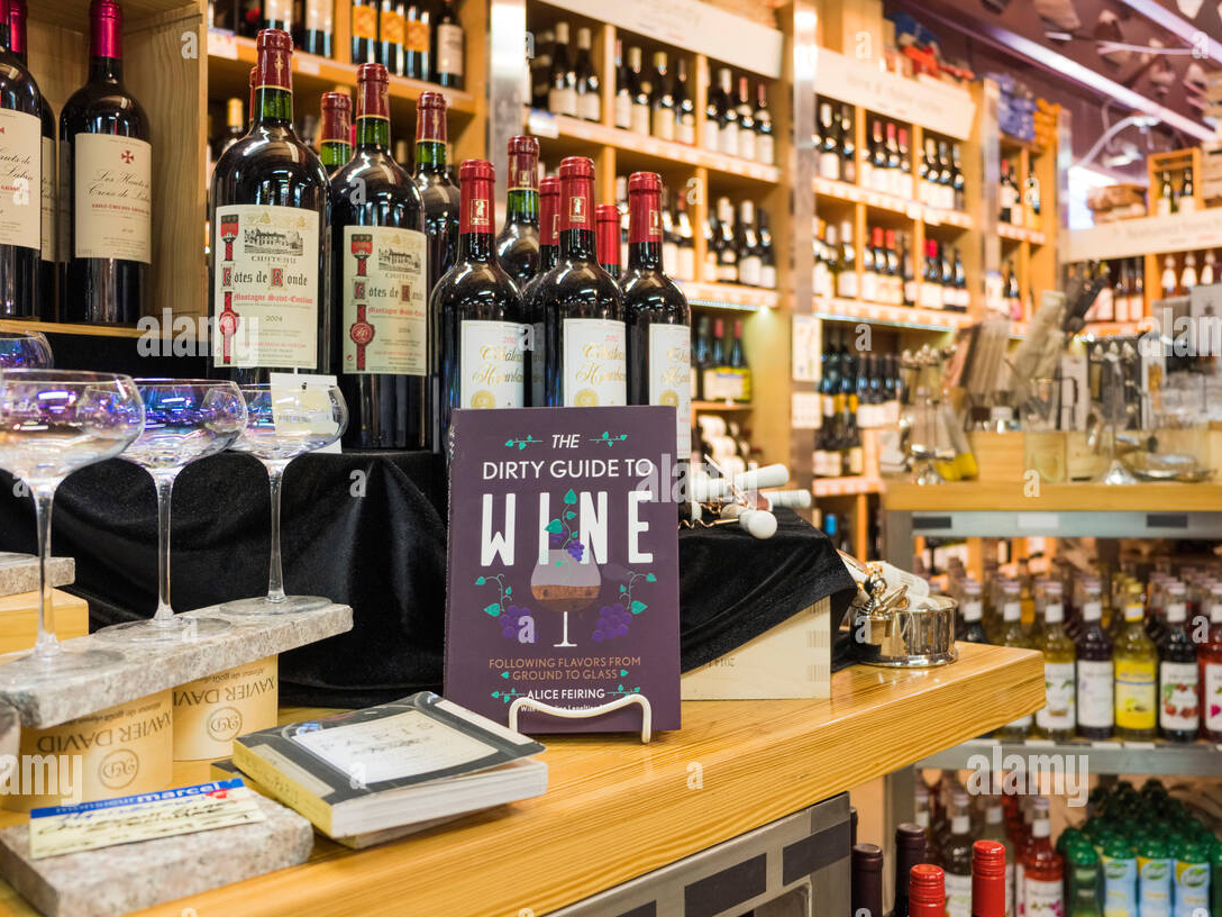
Question: For a two-finger grasp, how wide is the purple book cover (mm)?
Answer: My estimate is 154 mm.

Question: Estimate the camera's range to the book located at x=393, y=764. I need it in mm.
Answer: Close to 940 mm.

Question: Pick the larger object: the purple book cover or the tall bottle on top shelf located at x=380, y=282.
Answer: the tall bottle on top shelf

Question: Can u tell how long the stone coaster block located at x=147, y=865 is
I need it in mm.
Answer: It comes to about 158 mm.

